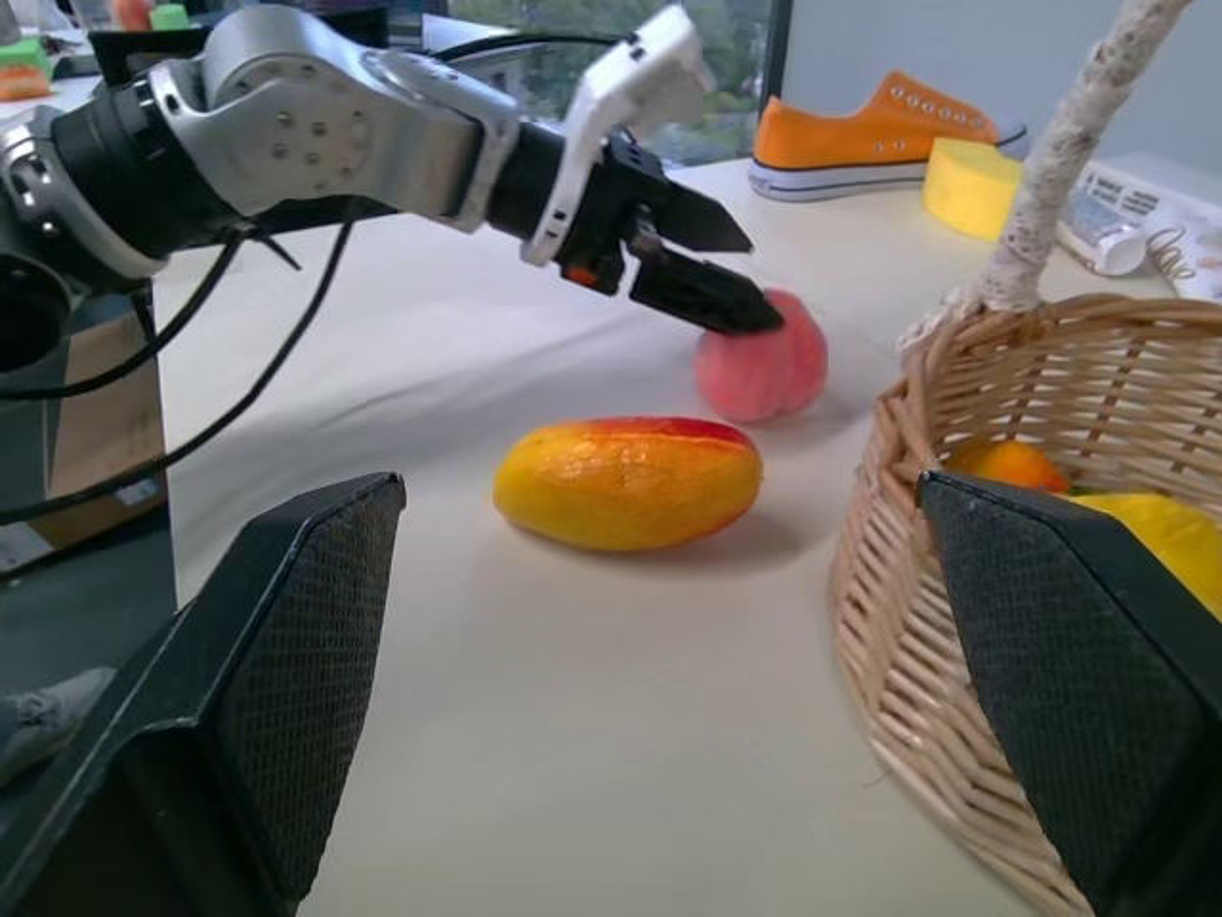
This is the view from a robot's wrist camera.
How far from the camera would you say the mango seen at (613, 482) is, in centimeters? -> 28.0 centimeters.
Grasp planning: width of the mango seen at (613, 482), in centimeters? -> 5.1 centimeters.
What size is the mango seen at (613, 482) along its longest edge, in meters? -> 0.102 meters.
